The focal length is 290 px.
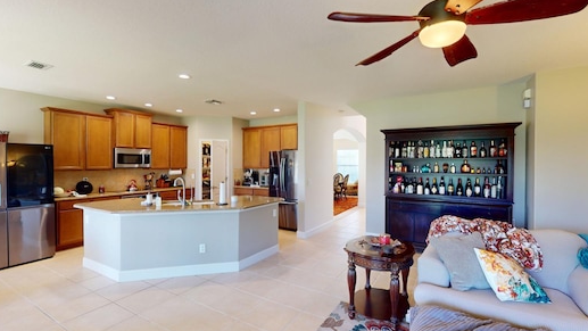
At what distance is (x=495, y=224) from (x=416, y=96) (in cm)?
282

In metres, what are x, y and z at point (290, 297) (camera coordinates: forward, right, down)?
(3.11, -0.04, 1.43)

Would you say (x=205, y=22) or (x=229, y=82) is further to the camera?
(x=229, y=82)

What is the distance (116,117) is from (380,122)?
5022 millimetres

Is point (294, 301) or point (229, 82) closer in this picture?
point (294, 301)

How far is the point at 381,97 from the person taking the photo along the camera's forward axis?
500 cm

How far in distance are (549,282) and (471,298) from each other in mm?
807

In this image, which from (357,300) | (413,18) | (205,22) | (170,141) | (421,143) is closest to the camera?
(413,18)

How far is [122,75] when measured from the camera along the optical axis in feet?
12.4

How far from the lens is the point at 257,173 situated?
7269 mm

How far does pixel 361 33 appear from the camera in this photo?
2.53 m

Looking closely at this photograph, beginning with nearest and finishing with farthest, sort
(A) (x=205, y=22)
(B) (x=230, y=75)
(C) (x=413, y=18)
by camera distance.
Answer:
(C) (x=413, y=18)
(A) (x=205, y=22)
(B) (x=230, y=75)

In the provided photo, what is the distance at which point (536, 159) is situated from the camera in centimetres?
369

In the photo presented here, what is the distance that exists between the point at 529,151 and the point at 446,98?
137cm

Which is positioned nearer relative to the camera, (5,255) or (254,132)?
(5,255)

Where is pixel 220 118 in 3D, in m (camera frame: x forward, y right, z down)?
(7.01, -1.81, -1.14)

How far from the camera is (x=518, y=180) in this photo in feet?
13.6

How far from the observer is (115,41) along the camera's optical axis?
272 centimetres

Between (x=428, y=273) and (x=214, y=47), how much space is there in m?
2.81

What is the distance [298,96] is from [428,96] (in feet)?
7.10

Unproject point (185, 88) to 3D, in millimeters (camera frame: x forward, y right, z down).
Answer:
(4391, -1655, -1188)

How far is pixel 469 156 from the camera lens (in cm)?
431

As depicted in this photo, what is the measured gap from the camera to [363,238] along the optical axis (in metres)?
3.03
